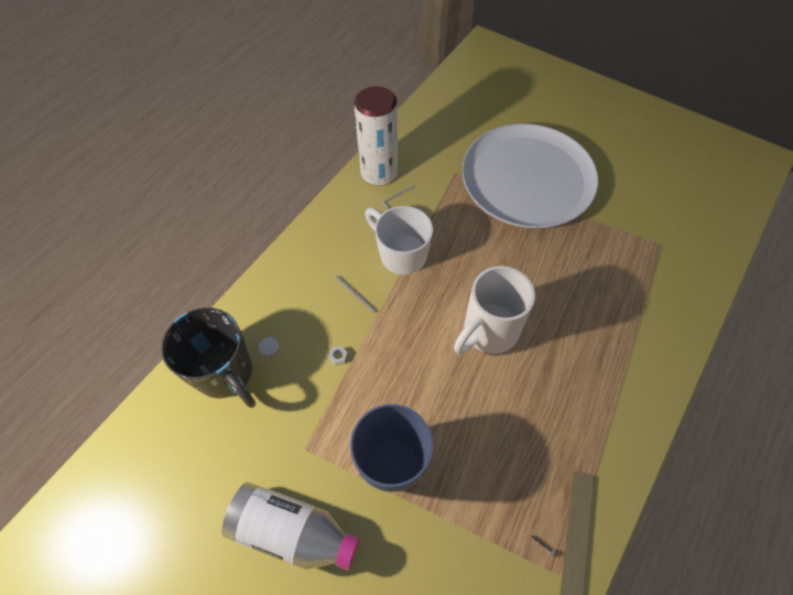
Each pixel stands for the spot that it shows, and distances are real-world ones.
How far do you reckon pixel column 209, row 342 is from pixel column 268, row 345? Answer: approx. 3 inches
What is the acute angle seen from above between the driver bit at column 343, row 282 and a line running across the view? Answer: approx. 45°
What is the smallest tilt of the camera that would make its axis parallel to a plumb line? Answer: approx. 29°
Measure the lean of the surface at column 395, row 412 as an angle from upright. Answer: approx. 3°
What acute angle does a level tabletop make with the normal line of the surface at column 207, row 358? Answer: approx. 89°
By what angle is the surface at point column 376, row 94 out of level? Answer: approx. 0°
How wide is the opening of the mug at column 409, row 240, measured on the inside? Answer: approx. 3 inches
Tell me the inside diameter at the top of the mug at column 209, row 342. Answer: approx. 3 inches
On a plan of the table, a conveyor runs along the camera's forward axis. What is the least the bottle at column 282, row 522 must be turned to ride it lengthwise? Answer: approx. 70°
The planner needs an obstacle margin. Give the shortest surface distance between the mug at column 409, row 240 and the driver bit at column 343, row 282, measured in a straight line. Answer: approx. 2 inches
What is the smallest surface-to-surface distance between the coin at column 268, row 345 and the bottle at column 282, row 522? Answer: approx. 6 inches
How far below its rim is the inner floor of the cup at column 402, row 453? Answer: approx. 3 inches
